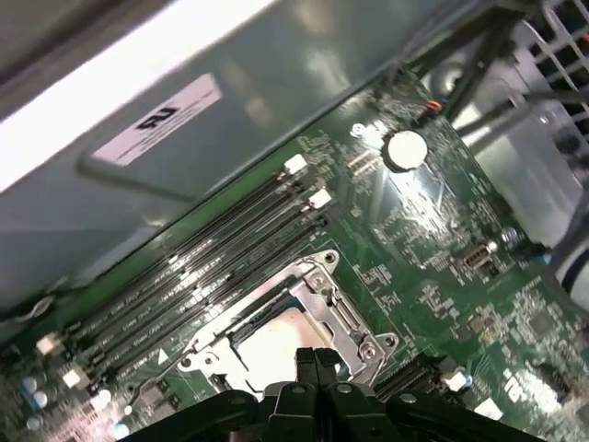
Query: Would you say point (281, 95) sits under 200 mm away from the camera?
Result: Yes
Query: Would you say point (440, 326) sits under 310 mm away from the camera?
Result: Yes
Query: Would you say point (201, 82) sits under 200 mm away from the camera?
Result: Yes
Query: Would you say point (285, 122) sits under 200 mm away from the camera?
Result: Yes
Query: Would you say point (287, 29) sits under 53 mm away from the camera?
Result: No
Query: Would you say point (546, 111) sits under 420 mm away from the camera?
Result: Yes
